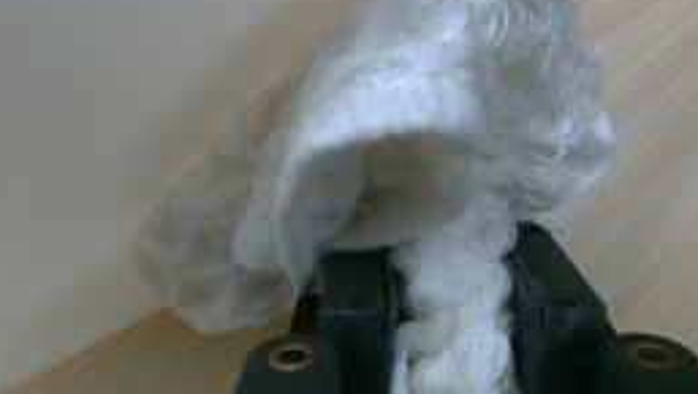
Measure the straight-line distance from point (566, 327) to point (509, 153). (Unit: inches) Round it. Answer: Around 1 inch, point to point.
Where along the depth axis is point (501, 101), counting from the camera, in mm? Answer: 83 millimetres, roughly.
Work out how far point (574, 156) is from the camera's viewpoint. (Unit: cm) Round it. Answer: Point (574, 156) sits about 9 centimetres away.
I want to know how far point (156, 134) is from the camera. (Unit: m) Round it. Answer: Around 0.10 metres.
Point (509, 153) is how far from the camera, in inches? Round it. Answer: The camera is 3 inches from point (509, 153).
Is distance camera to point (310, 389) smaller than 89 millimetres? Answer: yes
